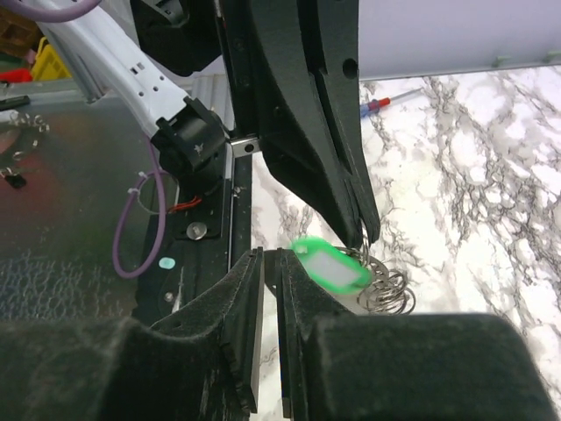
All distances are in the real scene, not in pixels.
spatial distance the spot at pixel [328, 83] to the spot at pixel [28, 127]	73.5cm
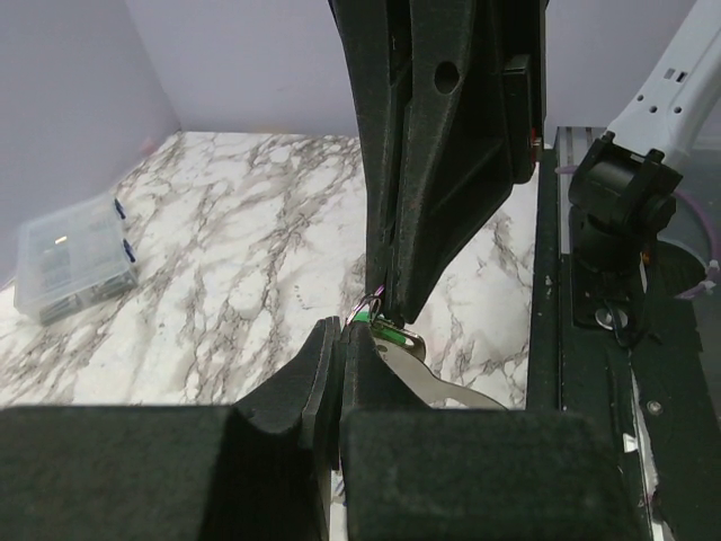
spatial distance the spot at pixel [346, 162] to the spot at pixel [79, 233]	41.2cm
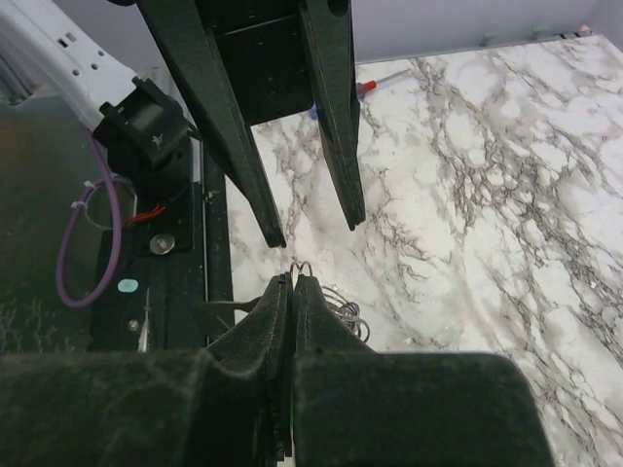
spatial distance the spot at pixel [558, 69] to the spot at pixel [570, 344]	49.3cm
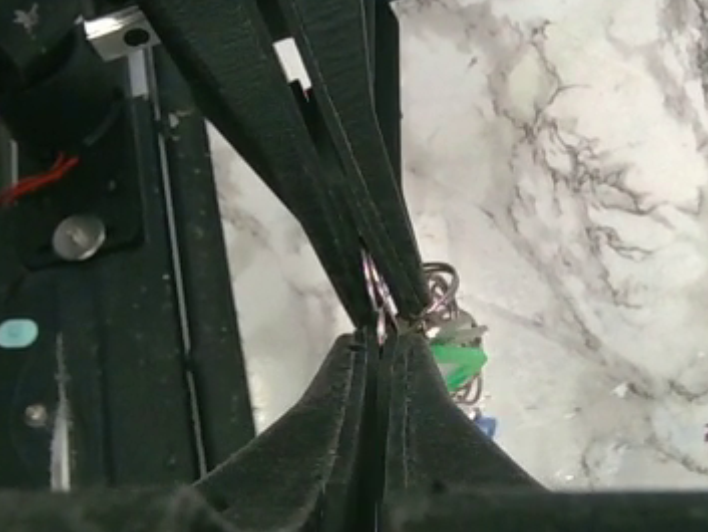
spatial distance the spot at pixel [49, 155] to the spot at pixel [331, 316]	20.3cm
